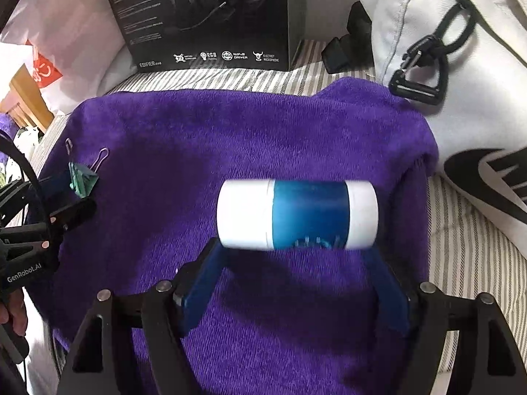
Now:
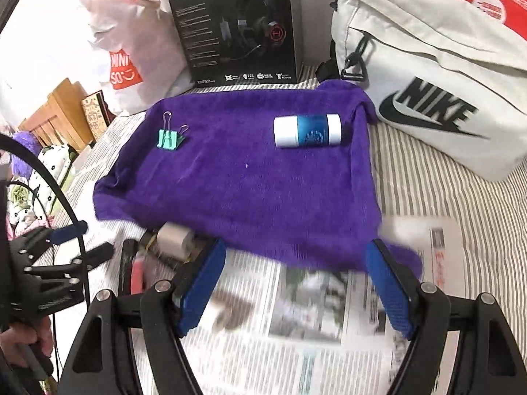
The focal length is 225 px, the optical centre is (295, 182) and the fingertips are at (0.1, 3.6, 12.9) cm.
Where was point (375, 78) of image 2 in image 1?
[462, 106]
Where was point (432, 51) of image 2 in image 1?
out of view
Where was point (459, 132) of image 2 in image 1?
out of view
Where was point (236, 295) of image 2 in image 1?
out of view
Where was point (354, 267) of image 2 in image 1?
out of view
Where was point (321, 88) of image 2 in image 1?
[334, 94]
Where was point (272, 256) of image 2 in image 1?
out of view
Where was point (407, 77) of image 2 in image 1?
out of view
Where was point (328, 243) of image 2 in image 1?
out of view
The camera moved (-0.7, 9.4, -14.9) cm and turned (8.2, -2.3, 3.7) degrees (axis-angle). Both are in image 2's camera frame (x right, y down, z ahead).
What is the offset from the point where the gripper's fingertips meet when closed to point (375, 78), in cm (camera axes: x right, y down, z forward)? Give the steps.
Same point in image 1: (462, 106)
Lens distortion: too large to triangulate
Depth ≈ 24.1 cm
Right of the camera ≈ 9.8 cm
Down from the camera ≈ -12.7 cm
Offset = (right, down, depth) − fingertips = (9.8, -12.7, 24.1) − (0.1, 3.6, 12.9) = (9.7, -16.3, 11.2) cm
Between the fingers? no
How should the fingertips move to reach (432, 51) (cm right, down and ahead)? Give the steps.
Same point in image 1: out of view, so can't triangulate
Depth ≈ 19.1 cm
Right of the camera ≈ 15.9 cm
Down from the camera ≈ -15.2 cm
Offset = (right, down, depth) − fingertips = (15.9, -15.2, 19.1) − (0.1, 3.6, 12.9) = (15.8, -18.8, 6.2) cm
Between the fingers? no
